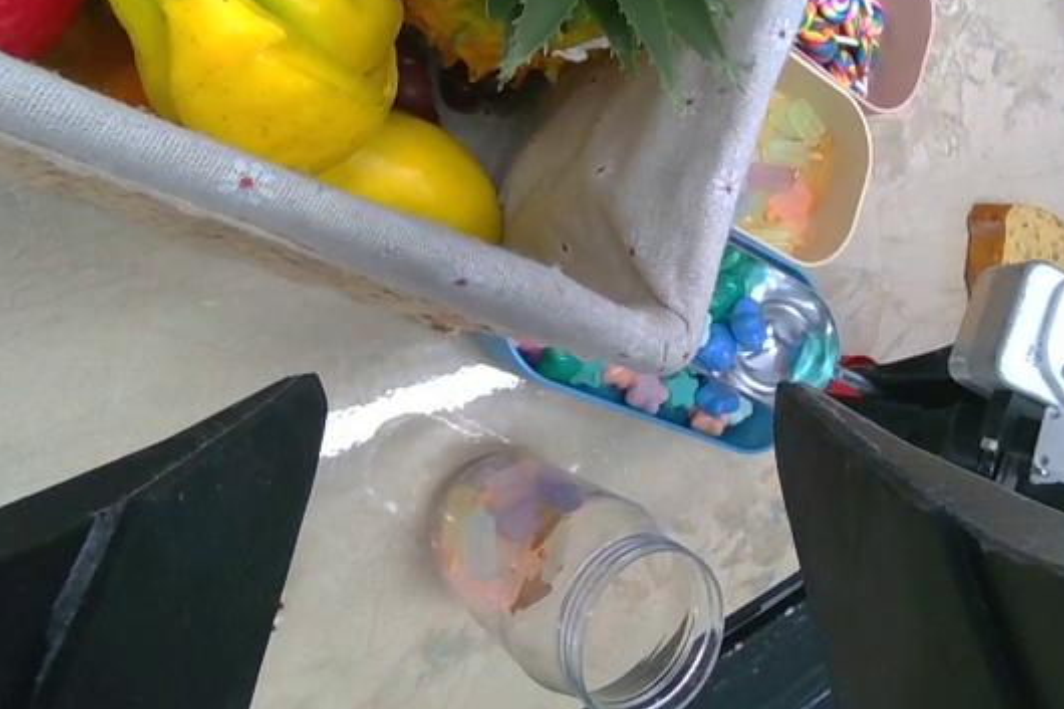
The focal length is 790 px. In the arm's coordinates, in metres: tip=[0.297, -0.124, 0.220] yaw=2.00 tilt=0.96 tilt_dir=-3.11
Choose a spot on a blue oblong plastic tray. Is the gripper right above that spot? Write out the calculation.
Blue oblong plastic tray: at (751, 434)
Spot straight below the gripper: (321, 330)
Error right in the image ≈ 0.216 m
Error up in the image ≈ -0.061 m
Image right, in the arm's axes = (cos(yaw), sin(yaw)) = (cos(2.00), sin(2.00)) = (-0.416, 0.909)
Image up, in the arm's axes = (-sin(yaw), cos(yaw)) = (-0.909, -0.416)
Move = error right × image right + error up × image up = 0.216 × (-0.416, 0.909) + (-0.061) × (-0.909, -0.416) = (-0.034, 0.222) m
Goal = tip + move = (0.297, -0.124) + (-0.034, 0.222) = (0.263, 0.098) m
Distance to move = √((-0.034)² + 0.222²) = 0.225 m
Lined up (within 0.02 m)? 0.225 ≥ 0.02, so no
